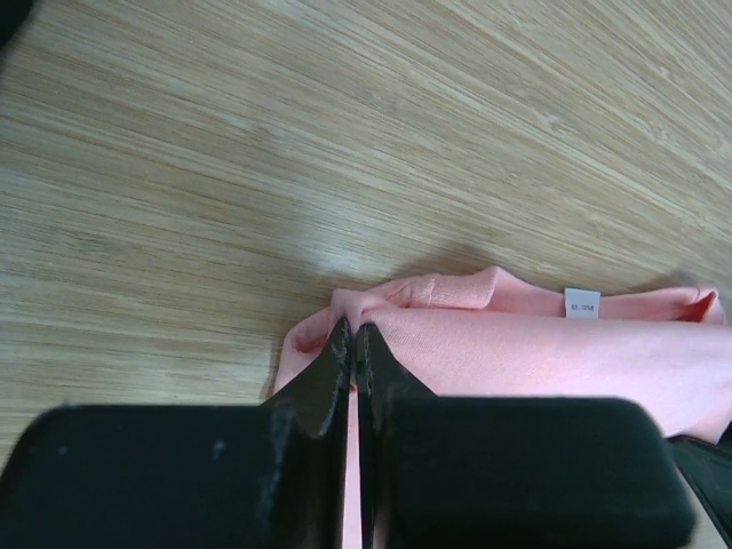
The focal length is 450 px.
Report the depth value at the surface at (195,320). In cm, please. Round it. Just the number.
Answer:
13
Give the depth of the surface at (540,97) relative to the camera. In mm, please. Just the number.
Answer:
158
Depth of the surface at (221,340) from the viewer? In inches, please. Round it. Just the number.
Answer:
5
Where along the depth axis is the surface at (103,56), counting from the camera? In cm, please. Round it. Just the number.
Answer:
10
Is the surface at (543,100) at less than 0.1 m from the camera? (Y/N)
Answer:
N
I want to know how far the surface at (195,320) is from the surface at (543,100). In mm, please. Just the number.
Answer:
140
